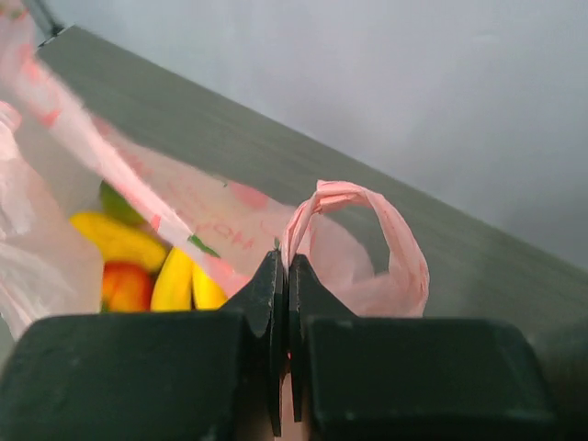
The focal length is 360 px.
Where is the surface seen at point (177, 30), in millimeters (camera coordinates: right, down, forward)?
(-156, -251, 474)

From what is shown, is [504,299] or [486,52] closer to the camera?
[486,52]

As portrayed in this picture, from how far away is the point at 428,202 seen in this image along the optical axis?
0.451 m

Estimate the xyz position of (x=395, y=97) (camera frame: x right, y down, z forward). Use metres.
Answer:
(0.103, -0.125, 0.368)

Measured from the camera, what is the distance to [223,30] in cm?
42.6

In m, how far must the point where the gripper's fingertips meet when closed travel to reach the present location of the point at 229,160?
0.357

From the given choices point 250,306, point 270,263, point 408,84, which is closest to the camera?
point 250,306

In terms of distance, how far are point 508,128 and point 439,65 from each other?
0.281 ft

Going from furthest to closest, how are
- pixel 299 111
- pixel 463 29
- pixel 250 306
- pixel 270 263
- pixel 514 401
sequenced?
pixel 299 111 → pixel 463 29 → pixel 270 263 → pixel 250 306 → pixel 514 401

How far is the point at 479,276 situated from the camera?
16.02 inches

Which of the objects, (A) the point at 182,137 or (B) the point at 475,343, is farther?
(A) the point at 182,137

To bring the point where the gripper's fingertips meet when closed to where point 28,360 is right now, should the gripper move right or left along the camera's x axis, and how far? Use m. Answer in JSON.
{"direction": "left", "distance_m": 0.021}

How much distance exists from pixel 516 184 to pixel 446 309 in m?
0.150

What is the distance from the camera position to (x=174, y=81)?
54.9 cm

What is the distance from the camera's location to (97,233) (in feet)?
1.299

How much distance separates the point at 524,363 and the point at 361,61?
14.49 inches

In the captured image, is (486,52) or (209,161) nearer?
(486,52)

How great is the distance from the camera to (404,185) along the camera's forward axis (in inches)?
18.21

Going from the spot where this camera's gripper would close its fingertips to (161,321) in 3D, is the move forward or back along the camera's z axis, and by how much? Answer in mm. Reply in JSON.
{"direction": "back", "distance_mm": 115}

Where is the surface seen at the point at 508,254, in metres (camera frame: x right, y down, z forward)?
(0.250, 0.041, 0.418)

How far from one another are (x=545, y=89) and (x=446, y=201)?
18.6cm

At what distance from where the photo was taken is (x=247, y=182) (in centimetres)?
46.5

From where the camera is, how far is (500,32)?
26.7 cm

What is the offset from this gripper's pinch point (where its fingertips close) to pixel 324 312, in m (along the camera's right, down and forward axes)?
(0.010, 0.004, -0.064)

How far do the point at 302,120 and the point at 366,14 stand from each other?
18.1cm

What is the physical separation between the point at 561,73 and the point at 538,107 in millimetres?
33

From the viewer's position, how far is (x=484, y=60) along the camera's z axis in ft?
0.950
